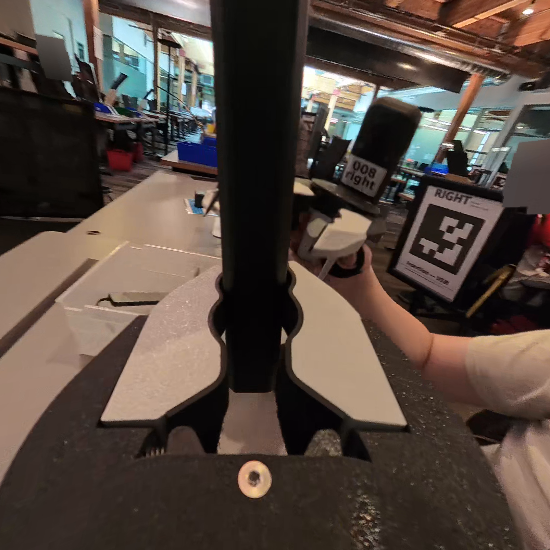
Need the farther of the surface at (203,405) and the surface at (157,5) from the camera.
1. the surface at (203,405) 2. the surface at (157,5)
2

Need the farther of the surface at (270,203) and the surface at (182,496) from the camera.
1. the surface at (270,203) 2. the surface at (182,496)
1

Need the farther of the surface at (282,28) and the surface at (276,360) from the camera.
1. the surface at (276,360) 2. the surface at (282,28)
1

Judge whether the surface at (384,207) lies more than 400 inches away from the camera.
1. Yes 2. No
2

Now find how far the surface at (157,5) is from the surface at (182,496).
1. 71.6 inches 2. 175.3 inches 3. 112.1 inches 4. 274.3 inches
4

distance the surface at (203,405) and the surface at (384,207)
1. 188.1 inches 2. 89.8 inches
1

How far is the surface at (270,203) located from the surface at (282,28)?
1. 2.7 inches 2. 1.6 inches 3. 0.9 inches 4. 4.6 inches
2

